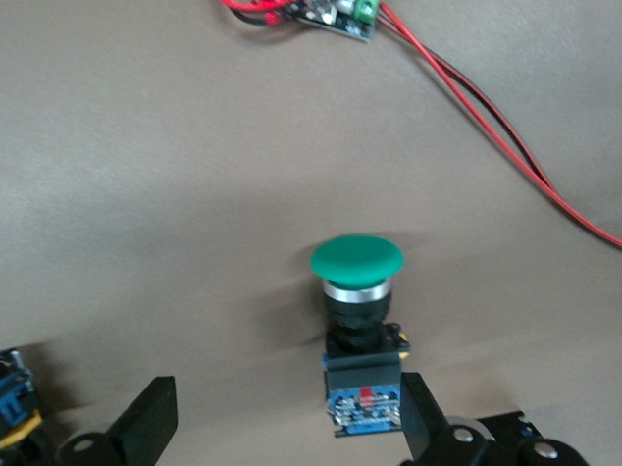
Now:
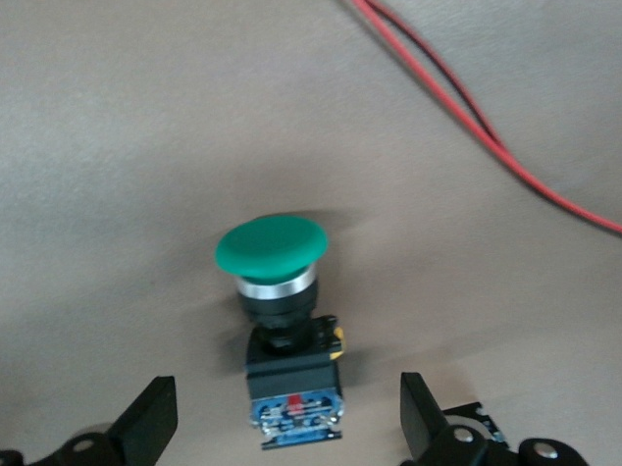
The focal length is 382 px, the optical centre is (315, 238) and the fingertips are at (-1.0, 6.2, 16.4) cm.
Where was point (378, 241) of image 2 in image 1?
[440, 260]
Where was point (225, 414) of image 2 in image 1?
[302, 403]
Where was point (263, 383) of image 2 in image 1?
[340, 376]
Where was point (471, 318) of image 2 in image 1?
[516, 332]
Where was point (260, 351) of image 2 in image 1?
[338, 349]
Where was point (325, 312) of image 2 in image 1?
[393, 318]
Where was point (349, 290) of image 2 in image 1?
[413, 301]
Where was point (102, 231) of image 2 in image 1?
[205, 242]
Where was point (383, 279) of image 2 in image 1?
[443, 292]
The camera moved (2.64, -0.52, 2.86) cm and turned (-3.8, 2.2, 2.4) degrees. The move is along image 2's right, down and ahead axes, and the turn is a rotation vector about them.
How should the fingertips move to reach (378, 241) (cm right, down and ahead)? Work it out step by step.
In image 1: (440, 260)
Lens distortion: small
Corrected for the turn = (440, 260) rotated by (3.8, -2.2, -2.4) degrees = (424, 230)
Shift in x = 424 - 378 = 46 px
Pixels from centre = 424 - 315 = 109 px
Depth = (focal length · move right - pixels from centre · move ahead) / shift = (382 · 2.64 - 109 · 2.86) / 46 = (1008.48 - 311.74) / 46 = 696.74 / 46 = 15.1 cm
Right of the camera = (x - centre x) · depth / focal length = (378 - 315) · 15.1 / 382 = 2.5 cm
Down from the camera = (y - centre y) · depth / focal length = (241 - 238) · 15.1 / 382 = 0.1 cm
Offset = (right, down, depth) - fingertips = (2.5, 0.1, 15.1) - (-1.0, 6.2, 16.4) = (3.5, -6.1, -1.3) cm
Between the fingers? no
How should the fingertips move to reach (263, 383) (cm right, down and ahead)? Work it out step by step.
In image 1: (340, 376)
Lens distortion: small
Corrected for the turn = (340, 376) rotated by (3.8, -2.2, -2.4) degrees = (330, 347)
Shift in x = 330 - 263 = 67 px
Pixels from centre = 330 - 315 = 15 px
Depth = (focal length · move right - pixels from centre · move ahead) / shift = (382 · 2.64 - 15 · 2.86) / 67 = (1008.48 - 42.9) / 67 = 965.58 / 67 = 14.4 cm
Right of the camera = (x - centre x) · depth / focal length = (263 - 315) · 14.4 / 382 = -2.0 cm
Down from the camera = (y - centre y) · depth / focal length = (383 - 238) · 14.4 / 382 = 5.5 cm
Offset = (right, down, depth) - fingertips = (-2.0, 5.5, 14.4) - (-1.0, 6.2, 16.4) = (-1.0, -0.7, -2.0) cm
Between the fingers? yes
